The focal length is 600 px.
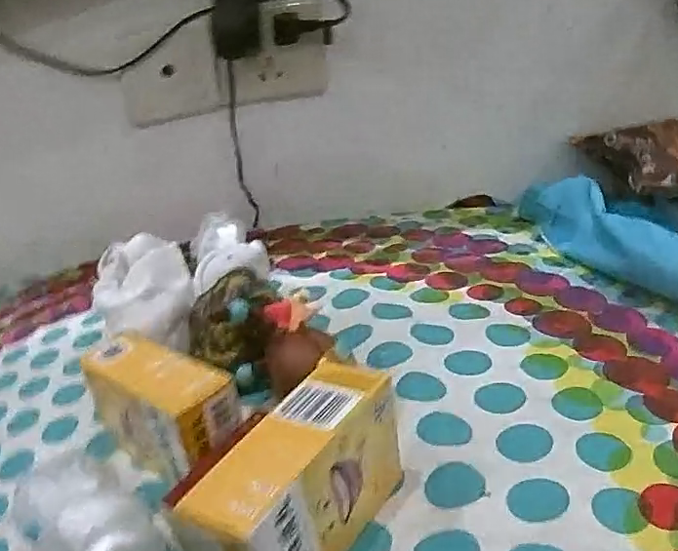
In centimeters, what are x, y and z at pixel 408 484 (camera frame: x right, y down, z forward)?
(2.7, 8.2, 22.6)

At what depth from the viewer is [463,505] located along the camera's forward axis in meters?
0.211

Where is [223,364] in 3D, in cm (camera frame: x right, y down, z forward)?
(-5.9, 4.4, 30.3)

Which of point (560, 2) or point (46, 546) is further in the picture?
point (560, 2)

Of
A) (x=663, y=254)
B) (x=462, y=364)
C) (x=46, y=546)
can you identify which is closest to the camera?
(x=46, y=546)

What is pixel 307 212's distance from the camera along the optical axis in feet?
1.771

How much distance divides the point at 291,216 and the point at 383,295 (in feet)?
0.614

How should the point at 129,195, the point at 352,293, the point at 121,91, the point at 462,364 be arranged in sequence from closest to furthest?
the point at 462,364 < the point at 352,293 < the point at 121,91 < the point at 129,195

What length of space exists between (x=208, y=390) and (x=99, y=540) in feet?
0.228

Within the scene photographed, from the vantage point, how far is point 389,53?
0.480 m

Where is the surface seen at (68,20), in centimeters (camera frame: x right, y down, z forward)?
(-24.0, -24.0, 46.6)

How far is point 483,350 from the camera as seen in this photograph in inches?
12.18

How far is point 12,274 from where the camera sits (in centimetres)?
56.1

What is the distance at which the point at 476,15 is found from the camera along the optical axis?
46.3 centimetres

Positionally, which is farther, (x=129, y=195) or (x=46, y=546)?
(x=129, y=195)

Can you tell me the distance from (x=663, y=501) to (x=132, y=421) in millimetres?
223

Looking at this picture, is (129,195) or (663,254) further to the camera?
(129,195)

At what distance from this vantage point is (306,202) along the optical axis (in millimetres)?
536

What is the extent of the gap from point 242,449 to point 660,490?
0.161 m

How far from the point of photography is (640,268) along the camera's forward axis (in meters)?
0.333

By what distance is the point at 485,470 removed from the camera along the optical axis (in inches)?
8.88

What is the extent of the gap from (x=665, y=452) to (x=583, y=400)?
0.049 meters

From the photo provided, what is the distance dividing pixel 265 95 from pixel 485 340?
0.970ft
